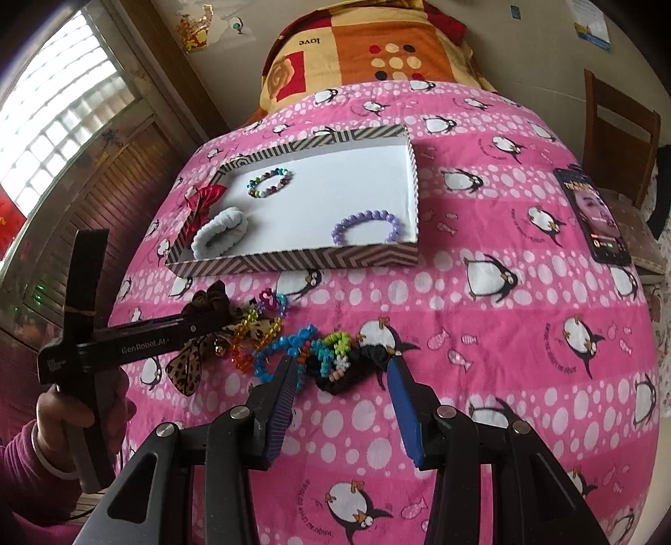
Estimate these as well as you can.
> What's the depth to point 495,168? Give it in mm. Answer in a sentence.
Seen from the camera, point 495,168 lies at a depth of 263 mm.
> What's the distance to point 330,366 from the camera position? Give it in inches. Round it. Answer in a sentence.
From the viewpoint of this photo, point 330,366 is 8 in away.
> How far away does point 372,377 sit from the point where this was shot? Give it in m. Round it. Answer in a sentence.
The distance between the lens and point 372,377 is 0.20 m.
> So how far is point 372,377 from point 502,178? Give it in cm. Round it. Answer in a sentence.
The distance separating point 372,377 and point 502,178 is roughly 29 cm.
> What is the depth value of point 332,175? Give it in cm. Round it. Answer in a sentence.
Relative to the camera, point 332,175 sits at a depth of 33 cm.
